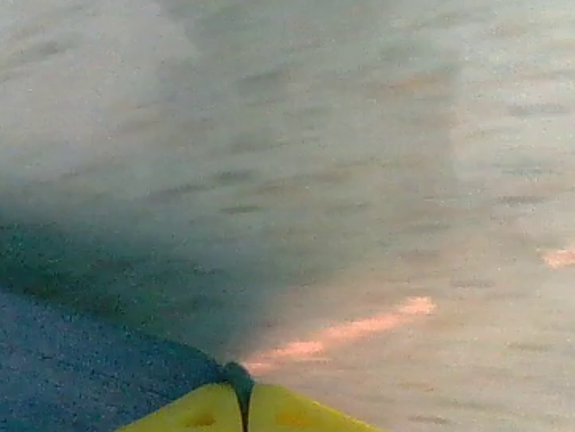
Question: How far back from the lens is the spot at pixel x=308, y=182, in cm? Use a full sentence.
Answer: The range from the camera to the spot at pixel x=308, y=182 is 10.0 cm.

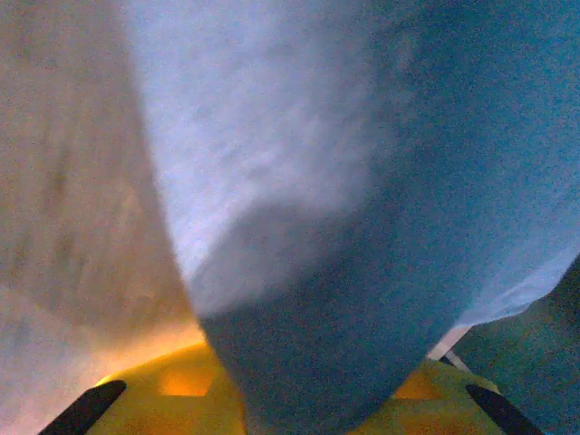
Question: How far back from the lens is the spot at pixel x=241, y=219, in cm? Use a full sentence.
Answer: The range from the camera to the spot at pixel x=241, y=219 is 6.0 cm.

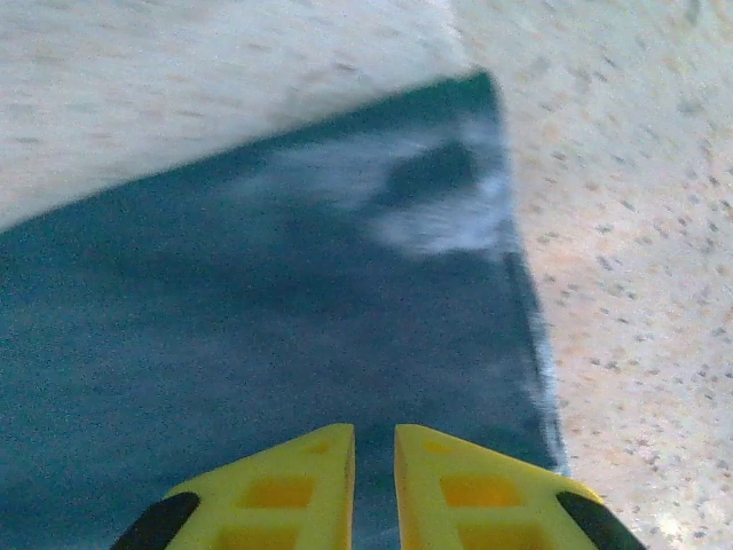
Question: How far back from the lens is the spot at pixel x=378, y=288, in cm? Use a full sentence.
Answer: The range from the camera to the spot at pixel x=378, y=288 is 12.8 cm.

